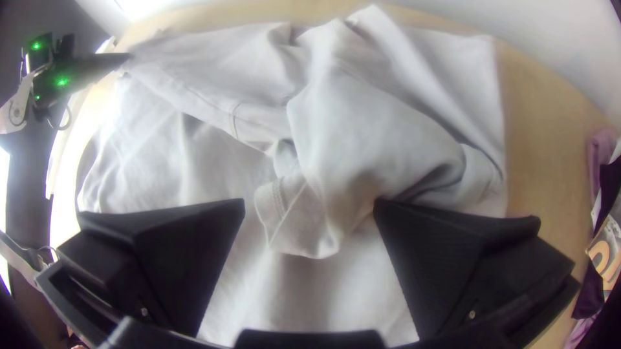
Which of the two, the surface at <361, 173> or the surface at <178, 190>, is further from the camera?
surface at <178, 190>
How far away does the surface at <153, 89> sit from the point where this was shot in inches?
8.3
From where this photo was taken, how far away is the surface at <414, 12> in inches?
8.2
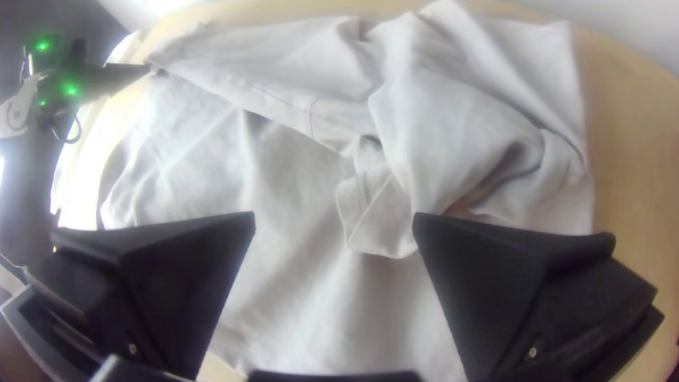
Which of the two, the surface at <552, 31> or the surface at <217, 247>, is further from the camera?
surface at <552, 31>
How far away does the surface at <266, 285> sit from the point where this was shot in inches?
7.3
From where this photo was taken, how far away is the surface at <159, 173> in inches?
10.3
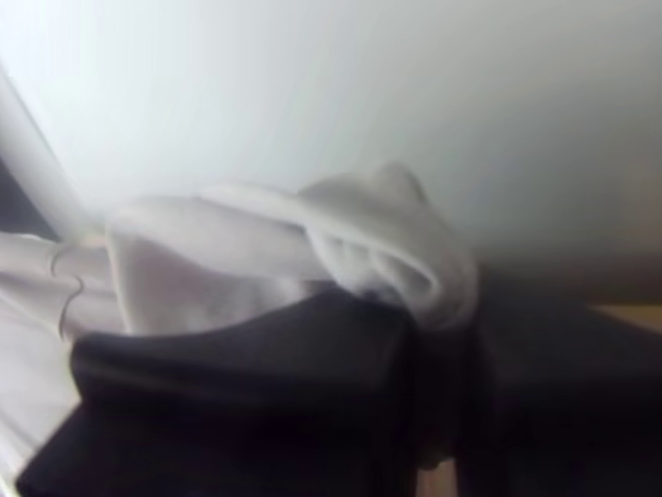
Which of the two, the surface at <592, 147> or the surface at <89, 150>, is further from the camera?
surface at <89, 150>
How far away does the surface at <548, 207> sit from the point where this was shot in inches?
17.8
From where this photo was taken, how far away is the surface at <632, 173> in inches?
15.1
